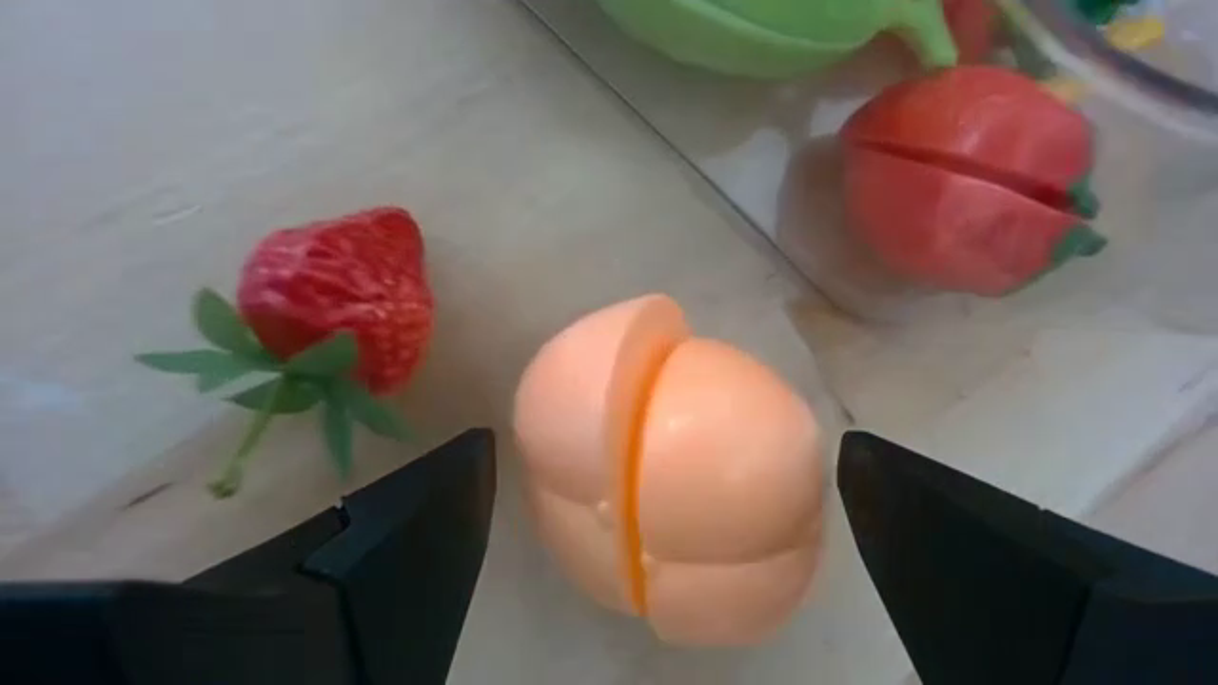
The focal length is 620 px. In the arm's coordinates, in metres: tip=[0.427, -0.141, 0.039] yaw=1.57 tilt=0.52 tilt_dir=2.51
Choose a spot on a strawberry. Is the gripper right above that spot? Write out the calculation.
Strawberry: pixel (328, 324)
Spot straight below the gripper: (671, 455)
Offset right in the picture ≈ -0.056 m
Offset up in the picture ≈ 0.022 m
Picture right, in the arm's axes = (cos(yaw), sin(yaw)) = (cos(1.57), sin(1.57)) = (0.001, 1.000)
Picture up, in the arm's axes = (-sin(yaw), cos(yaw)) = (-1.000, 0.001)
Move = offset right × picture right + offset up × picture up = -0.056 × (0.001, 1.000) + 0.022 × (-1.000, 0.001) = (-0.022, -0.056) m
New position = tip + move = (0.427, -0.141) + (-0.022, -0.056) = (0.405, -0.197) m
Length of the move = √((-0.022)² + (-0.056)²) = 0.060 m
Lined up (within 0.02 m)? 0.060 ≥ 0.02, so no
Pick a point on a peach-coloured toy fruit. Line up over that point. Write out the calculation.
Peach-coloured toy fruit: pixel (670, 436)
Spot straight below the gripper: (671, 455)
Offset right in the picture ≈ -0.007 m
Offset up in the picture ≈ 0.005 m
Picture right, in the arm's axes = (cos(yaw), sin(yaw)) = (cos(1.57), sin(1.57)) = (0.001, 1.000)
Picture up, in the arm's axes = (-sin(yaw), cos(yaw)) = (-1.000, 0.001)
Move = offset right × picture right + offset up × picture up = -0.007 × (0.001, 1.000) + 0.005 × (-1.000, 0.001) = (-0.005, -0.007) m
New position = tip + move = (0.427, -0.141) + (-0.005, -0.007) = (0.422, -0.148) m
Length of the move = √((-0.005)² + (-0.007)²) = 0.009 m
Lined up already (within 0.02 m)? 0.009 < 0.02, so yes
